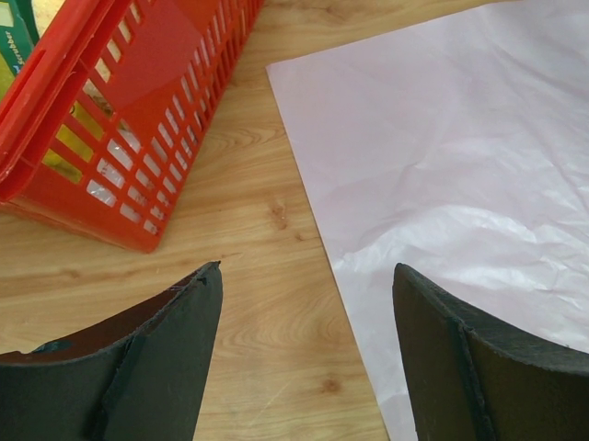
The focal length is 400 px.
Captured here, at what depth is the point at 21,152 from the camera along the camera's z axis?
0.576ft

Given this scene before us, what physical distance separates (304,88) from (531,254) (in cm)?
29.7

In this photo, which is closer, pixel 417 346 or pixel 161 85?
pixel 417 346

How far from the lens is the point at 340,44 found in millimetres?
476

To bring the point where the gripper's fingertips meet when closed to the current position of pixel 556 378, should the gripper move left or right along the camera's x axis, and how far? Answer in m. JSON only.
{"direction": "right", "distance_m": 0.030}

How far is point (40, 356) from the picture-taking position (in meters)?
0.068

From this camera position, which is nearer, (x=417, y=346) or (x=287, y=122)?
(x=417, y=346)

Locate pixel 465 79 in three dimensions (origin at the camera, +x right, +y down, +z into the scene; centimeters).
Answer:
(19.6, -16.2, 44.8)

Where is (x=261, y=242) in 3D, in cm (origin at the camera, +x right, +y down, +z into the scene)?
(-3.2, 2.1, 39.6)

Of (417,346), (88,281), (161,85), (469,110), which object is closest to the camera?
(417,346)

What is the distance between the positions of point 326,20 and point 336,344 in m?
0.384

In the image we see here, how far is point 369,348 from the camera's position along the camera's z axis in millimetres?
355

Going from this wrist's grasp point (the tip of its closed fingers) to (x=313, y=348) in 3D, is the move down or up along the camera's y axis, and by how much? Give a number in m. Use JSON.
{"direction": "down", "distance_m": 0.097}

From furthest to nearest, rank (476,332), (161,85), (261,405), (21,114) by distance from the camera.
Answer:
(261,405) > (161,85) > (21,114) > (476,332)

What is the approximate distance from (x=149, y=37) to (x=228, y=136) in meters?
0.178

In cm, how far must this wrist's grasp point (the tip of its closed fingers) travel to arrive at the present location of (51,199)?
15.9

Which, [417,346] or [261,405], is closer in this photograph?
[417,346]

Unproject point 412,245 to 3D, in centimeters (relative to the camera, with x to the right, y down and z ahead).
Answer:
(11.6, 2.5, 38.4)

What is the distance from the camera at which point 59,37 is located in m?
0.183

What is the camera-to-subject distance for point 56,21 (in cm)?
18.6

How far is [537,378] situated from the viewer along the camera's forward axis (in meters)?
0.054

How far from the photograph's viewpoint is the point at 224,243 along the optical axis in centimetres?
39.7

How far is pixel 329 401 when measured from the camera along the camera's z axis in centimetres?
34.2

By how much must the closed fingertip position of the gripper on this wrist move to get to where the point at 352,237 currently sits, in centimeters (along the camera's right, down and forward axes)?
(5.3, -0.2, 24.1)

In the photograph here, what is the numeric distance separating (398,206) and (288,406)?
215mm

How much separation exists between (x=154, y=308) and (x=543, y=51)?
53.3cm

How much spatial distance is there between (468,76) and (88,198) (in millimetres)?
413
